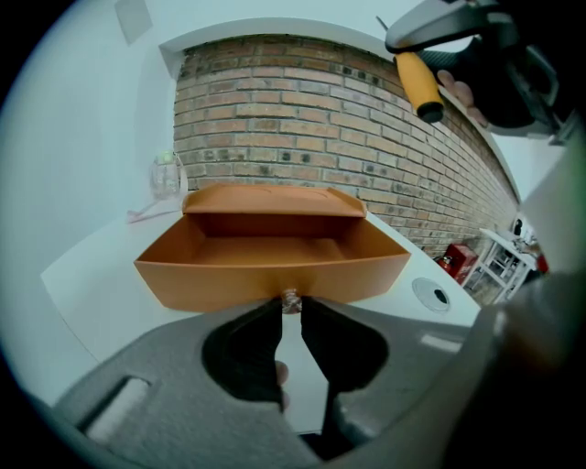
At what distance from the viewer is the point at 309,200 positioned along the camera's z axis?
21.0cm

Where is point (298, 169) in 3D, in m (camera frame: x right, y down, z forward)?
(0.027, -0.252, 0.534)

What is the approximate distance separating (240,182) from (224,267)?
530mm

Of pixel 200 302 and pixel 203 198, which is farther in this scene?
pixel 203 198

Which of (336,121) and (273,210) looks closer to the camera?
(273,210)

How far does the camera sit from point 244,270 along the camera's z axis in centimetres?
10.0

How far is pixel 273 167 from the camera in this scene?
0.524 metres

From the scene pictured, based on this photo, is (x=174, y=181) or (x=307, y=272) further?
(x=174, y=181)

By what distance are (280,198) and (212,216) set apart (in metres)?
0.106

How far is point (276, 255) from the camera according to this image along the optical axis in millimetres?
184

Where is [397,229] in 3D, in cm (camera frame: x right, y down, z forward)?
(60.7, -1.2, 68.2)

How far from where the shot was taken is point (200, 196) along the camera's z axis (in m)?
0.171

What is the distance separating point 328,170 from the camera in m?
0.540

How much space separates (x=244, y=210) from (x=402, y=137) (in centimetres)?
76.9

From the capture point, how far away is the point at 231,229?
20.5cm

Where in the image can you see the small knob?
[290, 299]

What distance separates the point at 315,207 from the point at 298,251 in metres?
0.066

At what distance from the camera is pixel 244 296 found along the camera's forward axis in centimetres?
10.8
